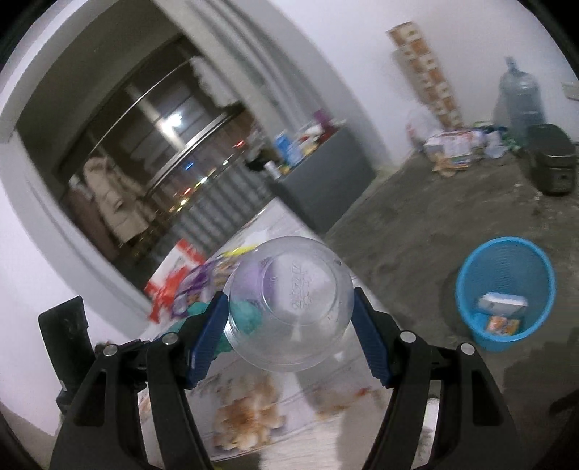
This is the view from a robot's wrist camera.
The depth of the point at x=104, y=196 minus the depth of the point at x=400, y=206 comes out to 1.4ft.
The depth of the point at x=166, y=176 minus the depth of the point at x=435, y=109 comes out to 3.9ft.
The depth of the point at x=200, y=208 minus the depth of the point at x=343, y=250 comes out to 4.5ft.
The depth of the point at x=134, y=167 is 7.1ft.
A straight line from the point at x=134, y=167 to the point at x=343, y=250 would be 8.5ft long.
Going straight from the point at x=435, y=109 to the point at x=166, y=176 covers 8.6ft.
